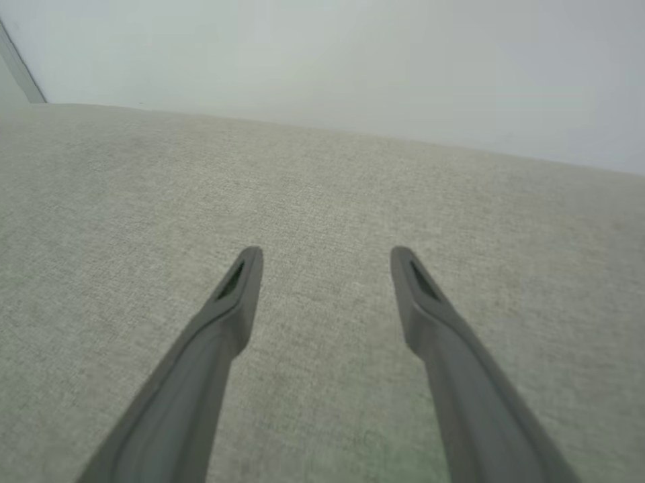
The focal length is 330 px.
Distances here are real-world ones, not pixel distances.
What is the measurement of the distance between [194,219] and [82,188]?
0.345 ft

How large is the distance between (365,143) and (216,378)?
0.26 m

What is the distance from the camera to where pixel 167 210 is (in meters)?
0.21

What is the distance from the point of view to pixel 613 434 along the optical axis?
108 millimetres

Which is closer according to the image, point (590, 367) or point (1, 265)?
point (590, 367)

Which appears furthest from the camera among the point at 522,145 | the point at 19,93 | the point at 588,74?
the point at 19,93

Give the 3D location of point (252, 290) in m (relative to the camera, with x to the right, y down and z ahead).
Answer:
(-0.020, 0.014, 0.094)

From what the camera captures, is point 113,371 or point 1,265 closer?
point 113,371

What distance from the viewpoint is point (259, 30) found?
440mm

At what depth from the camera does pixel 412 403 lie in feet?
0.39

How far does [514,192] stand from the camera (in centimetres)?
22.0

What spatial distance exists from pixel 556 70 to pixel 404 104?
16.9 centimetres

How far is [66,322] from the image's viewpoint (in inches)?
5.92

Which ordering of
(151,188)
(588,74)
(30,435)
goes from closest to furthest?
(30,435) → (151,188) → (588,74)

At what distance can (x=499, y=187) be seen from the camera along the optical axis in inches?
8.87

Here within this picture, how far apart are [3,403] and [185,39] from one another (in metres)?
0.53

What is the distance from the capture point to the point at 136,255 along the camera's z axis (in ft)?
0.59

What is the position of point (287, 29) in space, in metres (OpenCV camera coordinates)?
(-0.046, -0.279, 0.426)

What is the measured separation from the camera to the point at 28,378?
0.13m

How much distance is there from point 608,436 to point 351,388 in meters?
0.09

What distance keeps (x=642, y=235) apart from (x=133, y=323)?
27.6 centimetres

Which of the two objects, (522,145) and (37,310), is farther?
(522,145)

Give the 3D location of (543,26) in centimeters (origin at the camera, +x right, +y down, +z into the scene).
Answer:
(23.0, -22.4, 32.9)
